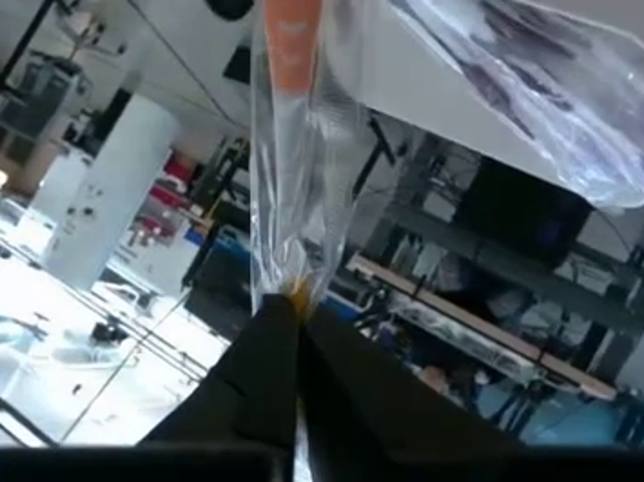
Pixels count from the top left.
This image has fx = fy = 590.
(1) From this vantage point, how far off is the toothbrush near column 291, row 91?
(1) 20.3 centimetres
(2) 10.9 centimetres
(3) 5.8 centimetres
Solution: 2
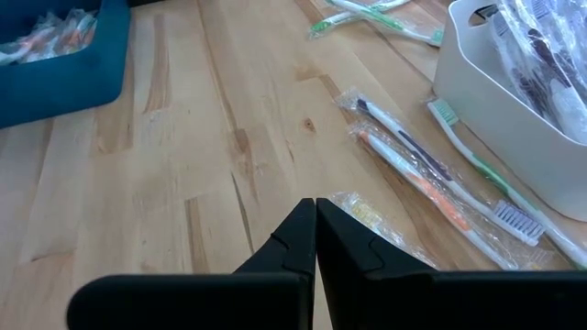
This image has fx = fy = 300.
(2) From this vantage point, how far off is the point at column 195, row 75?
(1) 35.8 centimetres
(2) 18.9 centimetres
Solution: 1
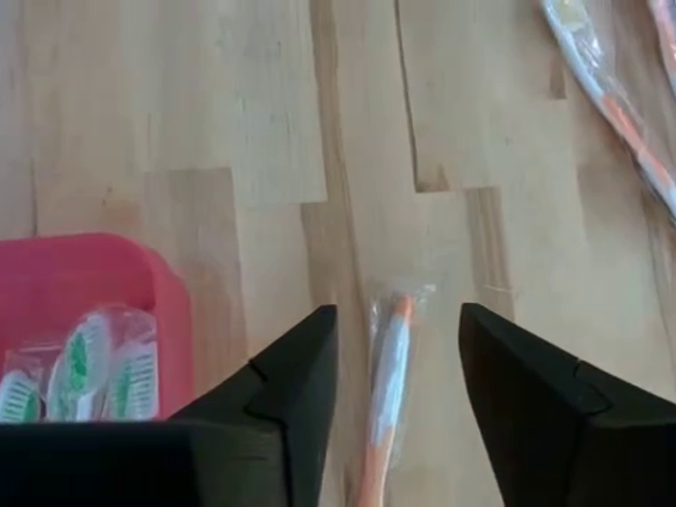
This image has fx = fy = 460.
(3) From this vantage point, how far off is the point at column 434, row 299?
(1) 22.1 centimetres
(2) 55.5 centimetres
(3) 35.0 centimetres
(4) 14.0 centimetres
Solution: 1
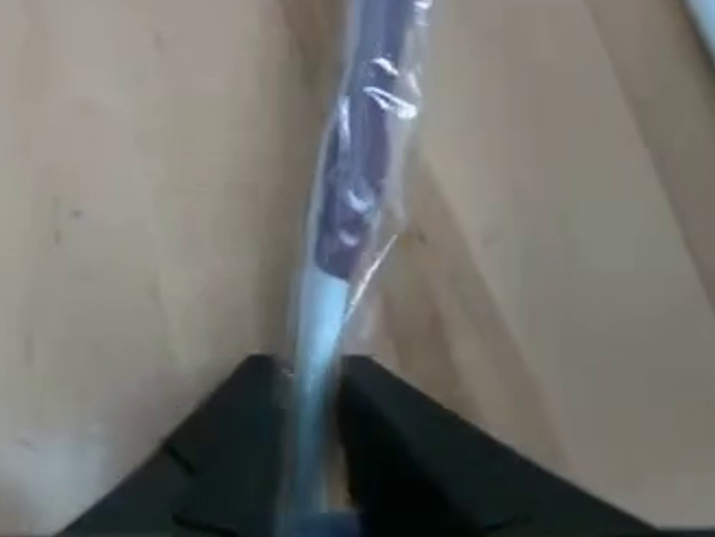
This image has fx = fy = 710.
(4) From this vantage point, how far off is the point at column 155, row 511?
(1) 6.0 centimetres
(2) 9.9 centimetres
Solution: 1
